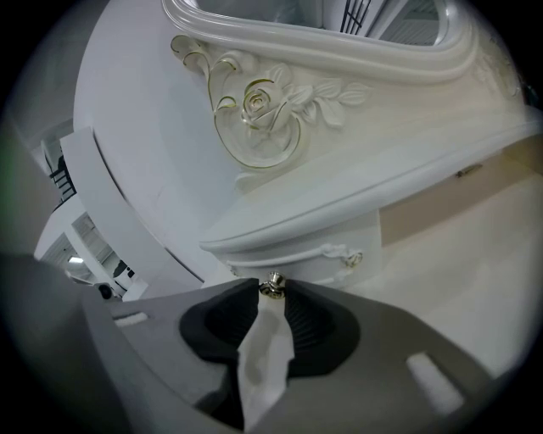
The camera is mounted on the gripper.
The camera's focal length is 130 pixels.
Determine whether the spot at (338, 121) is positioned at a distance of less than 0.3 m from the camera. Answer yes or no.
Yes
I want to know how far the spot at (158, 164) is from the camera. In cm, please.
29.8
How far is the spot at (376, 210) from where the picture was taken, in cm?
6.0
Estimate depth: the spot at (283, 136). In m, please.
0.154
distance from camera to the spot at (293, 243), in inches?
3.7
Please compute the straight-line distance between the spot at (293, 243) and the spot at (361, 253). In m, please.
0.054
